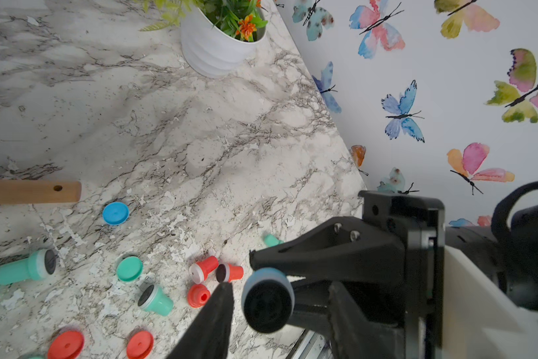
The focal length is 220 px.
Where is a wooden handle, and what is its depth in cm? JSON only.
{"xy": [61, 193], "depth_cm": 23.4}
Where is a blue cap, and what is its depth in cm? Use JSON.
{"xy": [115, 212], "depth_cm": 27.5}
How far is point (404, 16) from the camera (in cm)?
49.9
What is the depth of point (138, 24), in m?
0.36
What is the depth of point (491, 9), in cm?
40.9
